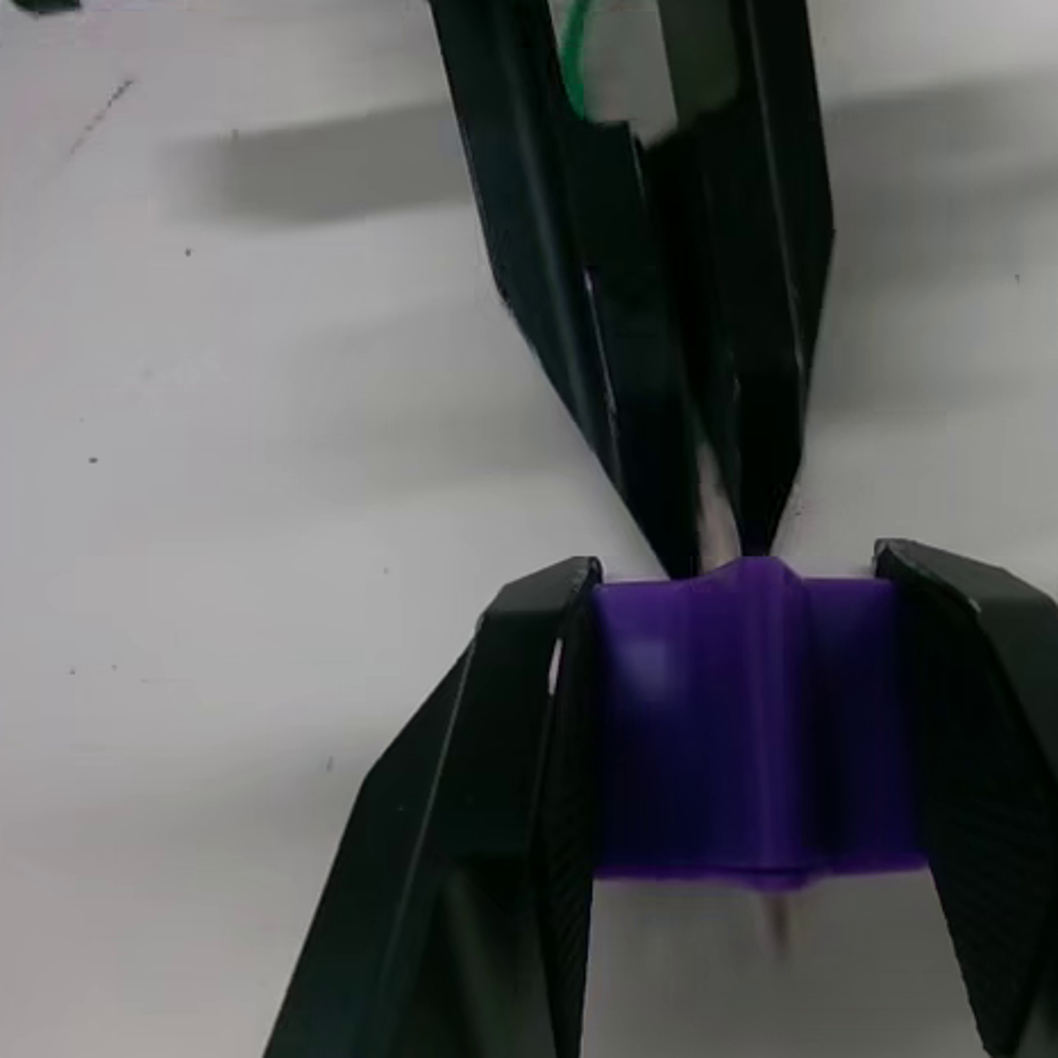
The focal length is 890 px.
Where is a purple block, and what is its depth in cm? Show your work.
Pixel: (745, 732)
Opposite edges: (760, 557), (760, 888)
Size in pixels = 888 - 557 = 331 px
Real size ~ 2.9 cm
Distance from the camera = focal length * real size / size in pixels = 890 * 2.9 / 331 = 7.8 cm
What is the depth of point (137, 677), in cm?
10.1
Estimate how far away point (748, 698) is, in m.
0.080
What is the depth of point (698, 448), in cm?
9.4
